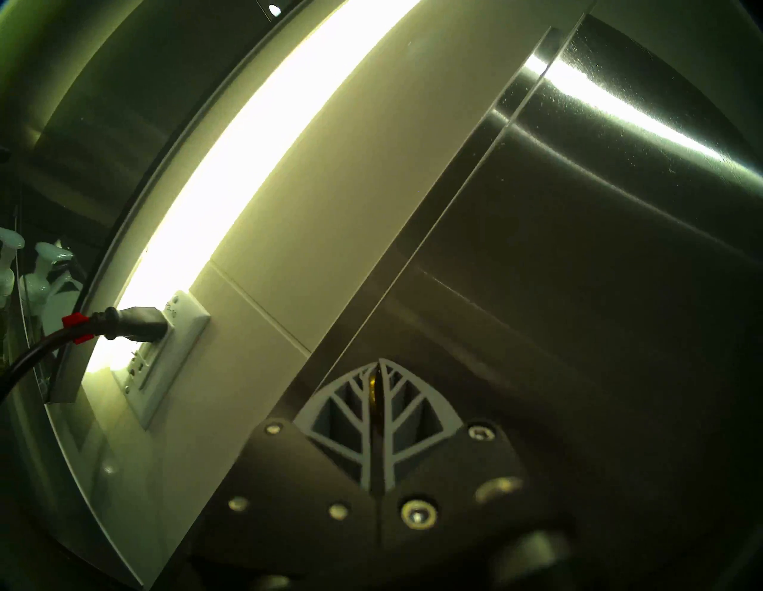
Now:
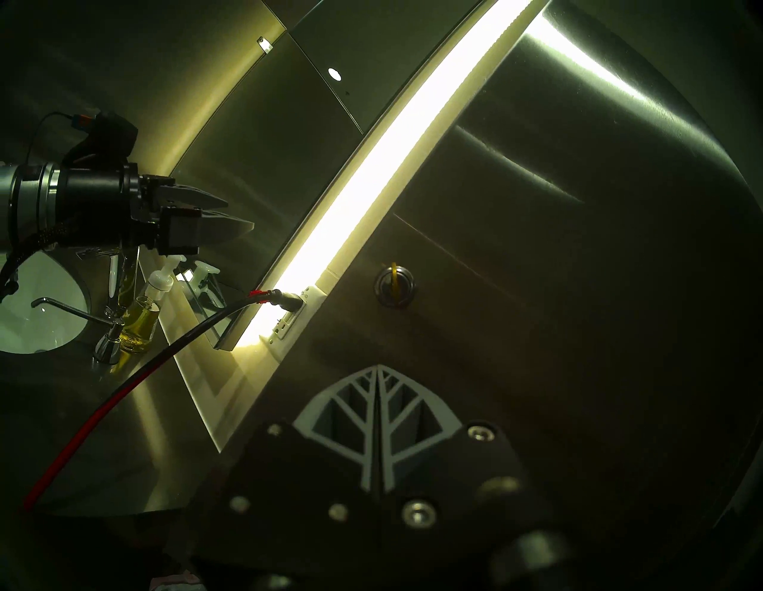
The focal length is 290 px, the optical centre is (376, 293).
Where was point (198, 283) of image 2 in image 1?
[41, 280]
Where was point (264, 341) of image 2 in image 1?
[119, 385]
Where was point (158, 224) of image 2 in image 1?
out of view
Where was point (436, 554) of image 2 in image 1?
on the gripper
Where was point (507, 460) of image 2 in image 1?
on the gripper
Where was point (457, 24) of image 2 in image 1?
out of view
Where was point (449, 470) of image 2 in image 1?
on the gripper
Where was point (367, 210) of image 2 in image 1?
[288, 151]
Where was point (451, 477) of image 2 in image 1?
on the gripper
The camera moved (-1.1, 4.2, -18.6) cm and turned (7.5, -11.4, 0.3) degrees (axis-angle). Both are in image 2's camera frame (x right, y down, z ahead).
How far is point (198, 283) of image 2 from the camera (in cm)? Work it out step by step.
In image 1: (41, 280)
Lens distortion: too large to triangulate
Depth by eye ≈ 51.3 cm
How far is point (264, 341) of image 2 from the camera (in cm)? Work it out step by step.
In image 1: (119, 385)
Lens distortion: too large to triangulate
Depth by eye ≈ 43.9 cm
